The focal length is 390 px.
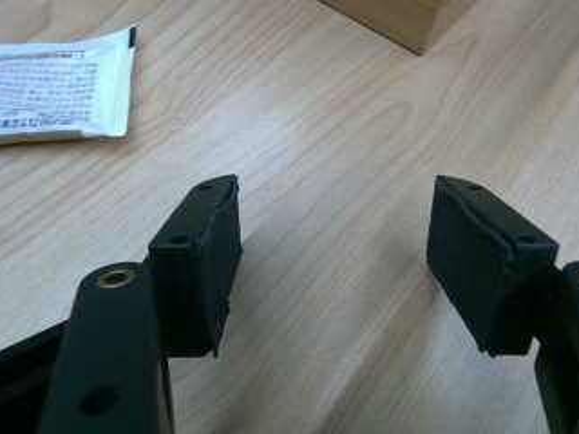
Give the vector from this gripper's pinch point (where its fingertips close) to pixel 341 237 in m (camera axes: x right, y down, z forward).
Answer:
(0.004, 0.010, 0.003)

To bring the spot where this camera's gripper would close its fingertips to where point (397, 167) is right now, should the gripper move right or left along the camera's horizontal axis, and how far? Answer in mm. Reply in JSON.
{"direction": "right", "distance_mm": 24}

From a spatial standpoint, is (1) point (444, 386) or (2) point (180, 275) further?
(1) point (444, 386)

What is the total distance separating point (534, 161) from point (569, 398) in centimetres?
8.8

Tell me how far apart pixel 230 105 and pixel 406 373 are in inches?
3.80

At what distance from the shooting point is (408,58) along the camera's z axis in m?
0.14

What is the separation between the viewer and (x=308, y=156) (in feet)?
0.40

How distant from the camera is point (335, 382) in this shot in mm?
93

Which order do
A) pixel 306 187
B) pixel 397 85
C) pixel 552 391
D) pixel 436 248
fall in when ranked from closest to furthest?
pixel 552 391 < pixel 436 248 < pixel 306 187 < pixel 397 85

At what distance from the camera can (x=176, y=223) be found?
0.07 m

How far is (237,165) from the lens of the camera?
12.1 cm

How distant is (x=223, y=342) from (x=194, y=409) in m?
0.02

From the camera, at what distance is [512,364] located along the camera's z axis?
9.5cm

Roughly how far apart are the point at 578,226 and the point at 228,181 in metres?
0.10

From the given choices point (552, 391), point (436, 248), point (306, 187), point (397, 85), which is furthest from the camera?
point (397, 85)

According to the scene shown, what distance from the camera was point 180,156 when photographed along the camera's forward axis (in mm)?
122

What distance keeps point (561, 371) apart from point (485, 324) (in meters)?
0.01

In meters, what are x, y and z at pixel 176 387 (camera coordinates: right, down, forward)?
(-0.026, 0.040, 0.092)

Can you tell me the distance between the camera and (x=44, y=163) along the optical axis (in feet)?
0.39

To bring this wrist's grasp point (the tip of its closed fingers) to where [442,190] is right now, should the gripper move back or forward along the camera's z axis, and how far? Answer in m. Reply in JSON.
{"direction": "back", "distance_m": 0.019}

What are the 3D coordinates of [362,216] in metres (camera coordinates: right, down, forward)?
(0.021, 0.000, 0.114)

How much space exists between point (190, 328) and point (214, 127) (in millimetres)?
74

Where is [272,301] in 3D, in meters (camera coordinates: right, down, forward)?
(-0.004, 0.022, 0.102)

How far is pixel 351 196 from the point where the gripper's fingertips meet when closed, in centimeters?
1.3

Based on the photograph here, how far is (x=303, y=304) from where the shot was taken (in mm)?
101

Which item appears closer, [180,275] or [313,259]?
[180,275]

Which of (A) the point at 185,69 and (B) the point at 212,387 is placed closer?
(B) the point at 212,387
